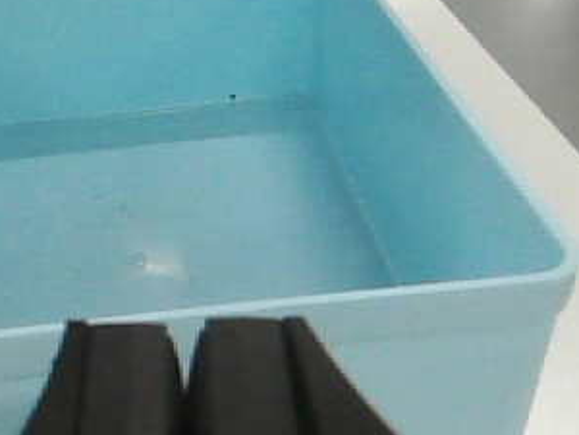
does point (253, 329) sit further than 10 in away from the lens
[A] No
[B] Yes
[A] No
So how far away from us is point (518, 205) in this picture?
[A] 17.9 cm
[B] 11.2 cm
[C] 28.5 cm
[C] 28.5 cm
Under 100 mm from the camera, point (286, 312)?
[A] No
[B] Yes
[A] No
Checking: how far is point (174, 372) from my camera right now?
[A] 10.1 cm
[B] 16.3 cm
[A] 10.1 cm
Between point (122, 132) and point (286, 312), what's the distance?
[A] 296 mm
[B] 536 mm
[A] 296 mm
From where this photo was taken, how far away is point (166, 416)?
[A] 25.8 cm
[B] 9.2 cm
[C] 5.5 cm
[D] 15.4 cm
[B] 9.2 cm
